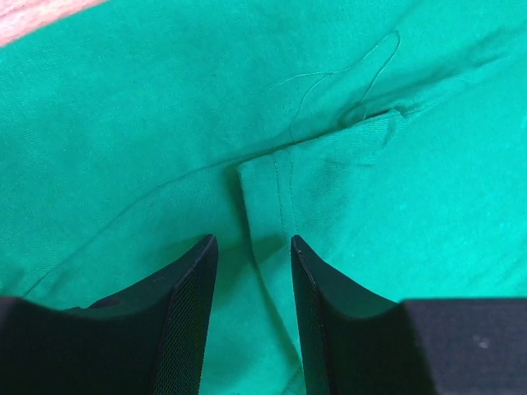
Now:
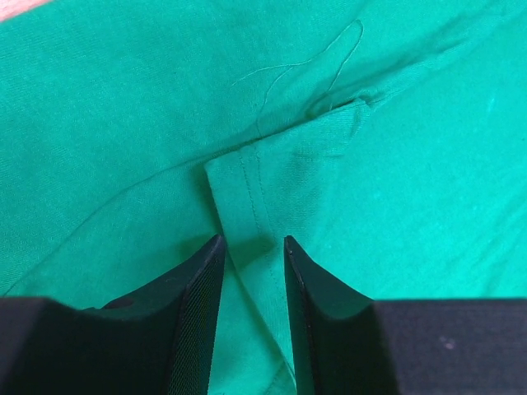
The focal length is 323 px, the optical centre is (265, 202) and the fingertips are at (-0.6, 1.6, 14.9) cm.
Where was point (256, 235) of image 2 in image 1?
[281, 239]
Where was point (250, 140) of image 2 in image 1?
[283, 144]
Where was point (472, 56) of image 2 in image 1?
[509, 71]
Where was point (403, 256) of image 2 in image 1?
[426, 269]
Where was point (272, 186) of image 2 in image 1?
[302, 191]
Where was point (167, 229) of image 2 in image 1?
[196, 226]
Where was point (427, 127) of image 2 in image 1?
[458, 140]
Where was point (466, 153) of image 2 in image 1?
[496, 169]
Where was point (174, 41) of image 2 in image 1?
[217, 44]
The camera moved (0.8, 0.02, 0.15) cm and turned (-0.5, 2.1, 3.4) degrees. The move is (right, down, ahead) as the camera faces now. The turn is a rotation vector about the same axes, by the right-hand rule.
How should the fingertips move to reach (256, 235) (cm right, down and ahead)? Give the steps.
In image 1: (281, 239)
Lens distortion: small
Corrected for the turn = (281, 239) rotated by (0.5, -2.1, -3.4) degrees = (271, 235)
Disparity in x = 271 − 256 = 15 px
Pixels from centre = 271 − 265 = 6 px
Depth = (focal length × move right − pixels from centre × move ahead) ÷ disparity = (323 × 0.8 − 6 × 0.15) ÷ 15 = (258.4 − 0.9) ÷ 15 = 257.5 ÷ 15 = 17.2 cm
Right of the camera = (x − centre x) × depth ÷ focal length = (256 − 265) × 17.2 ÷ 323 = -0.5 cm
Down from the camera = (y − centre y) × depth ÷ focal length = (235 − 202) × 17.2 ÷ 323 = 1.8 cm
From the fingertips = (right, down, depth) − fingertips = (-0.5, 1.8, 17.2) − (-0.6, 1.6, 14.9) = (0.1, 0.2, 2.3) cm
Between the fingers? maybe
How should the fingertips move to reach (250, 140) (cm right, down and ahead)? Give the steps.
In image 1: (283, 144)
Lens distortion: small
Corrected for the turn = (283, 144) rotated by (0.5, -2.1, -3.4) degrees = (268, 141)
Disparity in x = 268 − 250 = 18 px
Pixels from centre = 268 − 265 = 3 px
Depth = (focal length × move right − pixels from centre × move ahead) ÷ disparity = (323 × 0.8 − 3 × 0.15) ÷ 18 = (258.4 − 0.45) ÷ 18 = 257.95 ÷ 18 = 14.3 cm
Right of the camera = (x − centre x) × depth ÷ focal length = (250 − 265) × 14.3 ÷ 323 = -0.7 cm
Down from the camera = (y − centre y) × depth ÷ focal length = (140 − 202) × 14.3 ÷ 323 = -2.7 cm
From the fingertips = (right, down, depth) − fingertips = (-0.7, -2.7, 14.3) − (-0.6, 1.6, 14.9) = (-0.1, -4.3, -0.6) cm
Between the fingers? no
